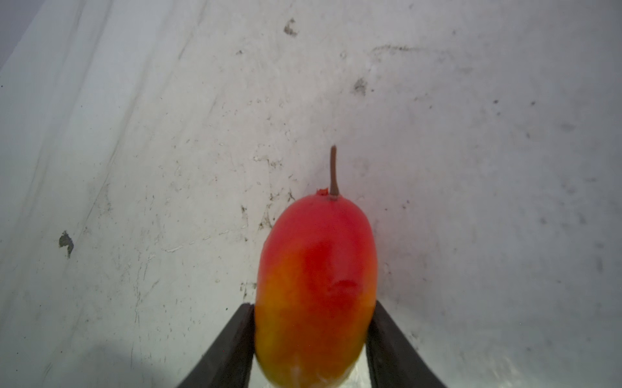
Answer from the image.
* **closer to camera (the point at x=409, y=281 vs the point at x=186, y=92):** The point at x=409, y=281.
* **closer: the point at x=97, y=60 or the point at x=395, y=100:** The point at x=395, y=100.
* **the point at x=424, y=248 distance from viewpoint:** 0.098 metres.
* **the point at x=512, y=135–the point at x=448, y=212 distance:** 0.036 metres.
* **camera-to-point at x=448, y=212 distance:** 0.095 metres.
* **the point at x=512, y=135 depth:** 0.087 metres.
